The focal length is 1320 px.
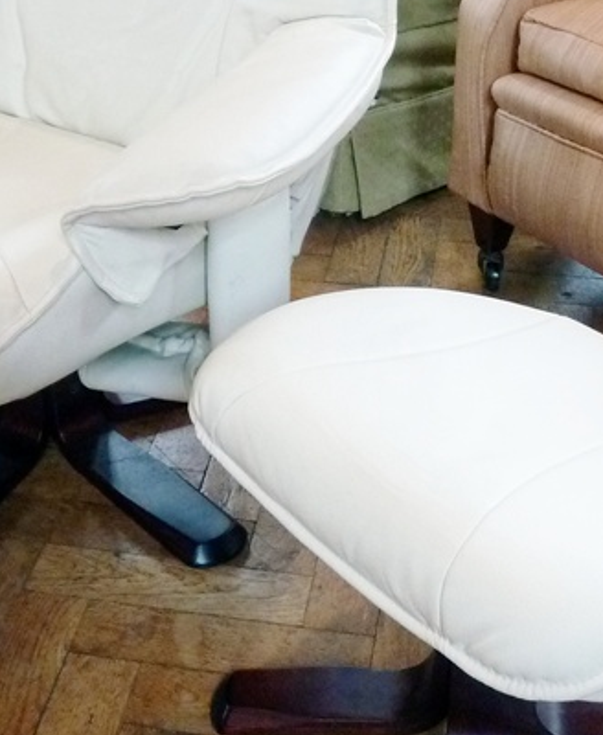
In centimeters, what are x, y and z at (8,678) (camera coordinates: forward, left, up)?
(138, 30, -32)

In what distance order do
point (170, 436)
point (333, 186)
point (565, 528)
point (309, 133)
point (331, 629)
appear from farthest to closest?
point (333, 186)
point (170, 436)
point (331, 629)
point (309, 133)
point (565, 528)

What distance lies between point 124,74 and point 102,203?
441mm

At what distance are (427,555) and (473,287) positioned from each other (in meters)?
1.08

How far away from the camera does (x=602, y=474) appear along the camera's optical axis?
1.02 metres

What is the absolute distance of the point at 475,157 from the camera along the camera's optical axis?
1.87 m

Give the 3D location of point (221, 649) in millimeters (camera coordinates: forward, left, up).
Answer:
(1419, 85, -293)

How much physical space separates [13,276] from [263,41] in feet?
1.33

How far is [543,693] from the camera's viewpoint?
3.19 feet

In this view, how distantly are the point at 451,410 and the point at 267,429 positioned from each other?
148 millimetres

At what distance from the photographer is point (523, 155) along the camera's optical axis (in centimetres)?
180

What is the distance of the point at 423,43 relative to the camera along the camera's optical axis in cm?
209

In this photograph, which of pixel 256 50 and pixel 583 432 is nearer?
pixel 583 432

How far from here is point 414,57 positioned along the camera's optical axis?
82.4 inches

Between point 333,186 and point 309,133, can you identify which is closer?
point 309,133

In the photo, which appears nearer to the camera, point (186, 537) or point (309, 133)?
point (309, 133)

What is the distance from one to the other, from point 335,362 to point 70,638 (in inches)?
19.8

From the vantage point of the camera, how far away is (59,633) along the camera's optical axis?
143 cm

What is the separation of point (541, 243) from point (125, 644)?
0.98 metres

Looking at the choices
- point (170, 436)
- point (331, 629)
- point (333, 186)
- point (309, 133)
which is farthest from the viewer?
point (333, 186)

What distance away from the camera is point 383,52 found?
1311mm

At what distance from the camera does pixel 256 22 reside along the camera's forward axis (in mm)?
1397

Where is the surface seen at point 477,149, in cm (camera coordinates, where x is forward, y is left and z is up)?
(186, -25, 31)
